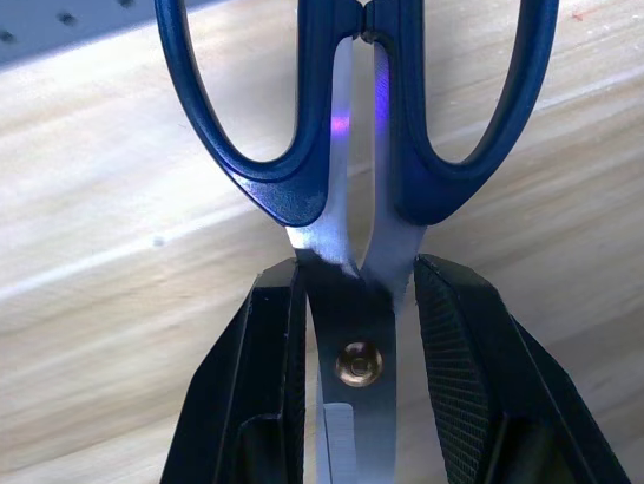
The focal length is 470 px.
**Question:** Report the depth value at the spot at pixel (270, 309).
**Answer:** It's 76 millimetres away.

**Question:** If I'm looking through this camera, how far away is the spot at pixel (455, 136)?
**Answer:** About 188 millimetres from the camera.

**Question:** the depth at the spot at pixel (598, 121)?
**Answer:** The camera is 188 millimetres from the spot at pixel (598, 121).

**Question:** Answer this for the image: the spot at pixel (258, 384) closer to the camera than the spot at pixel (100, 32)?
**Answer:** yes

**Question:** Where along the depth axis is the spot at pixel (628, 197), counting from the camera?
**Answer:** 178 millimetres from the camera.

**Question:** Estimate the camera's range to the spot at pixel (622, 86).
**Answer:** It's about 192 millimetres away.

